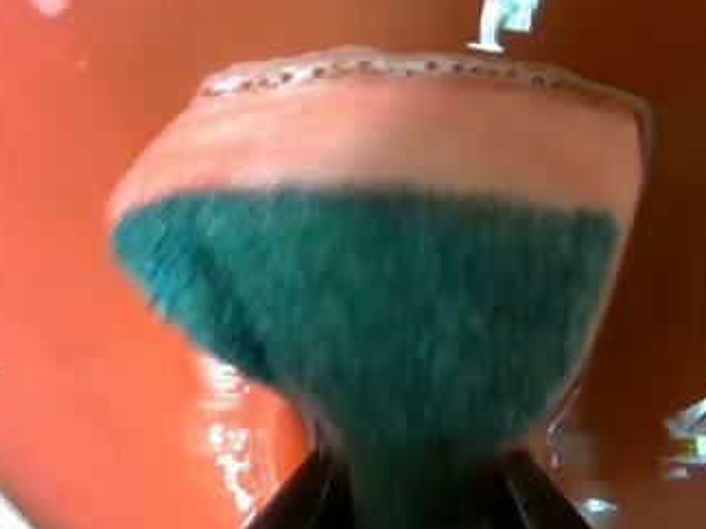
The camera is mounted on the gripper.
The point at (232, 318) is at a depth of 0.075 m.
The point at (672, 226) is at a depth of 0.080 m.
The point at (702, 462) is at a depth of 0.089 m.
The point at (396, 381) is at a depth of 0.073 m.
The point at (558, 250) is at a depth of 0.069 m.
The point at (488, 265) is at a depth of 0.069 m.
